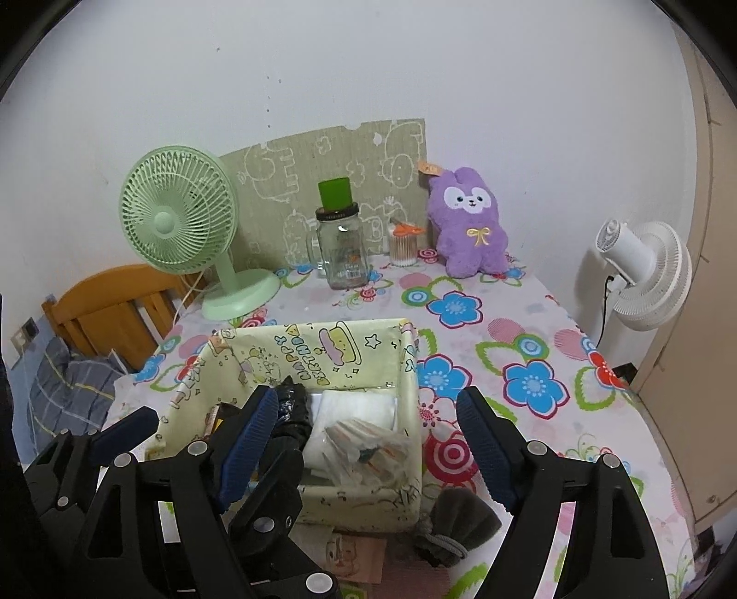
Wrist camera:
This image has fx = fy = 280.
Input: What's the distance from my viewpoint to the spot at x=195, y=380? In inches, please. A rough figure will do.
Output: 9 inches
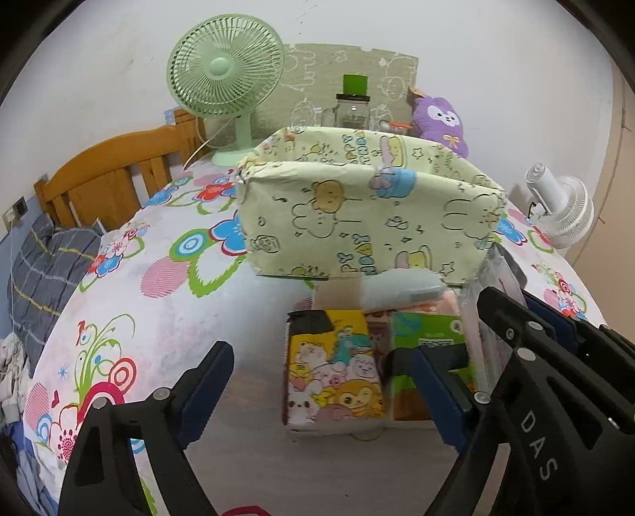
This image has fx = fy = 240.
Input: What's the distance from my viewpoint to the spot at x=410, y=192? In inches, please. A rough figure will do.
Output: 6 inches
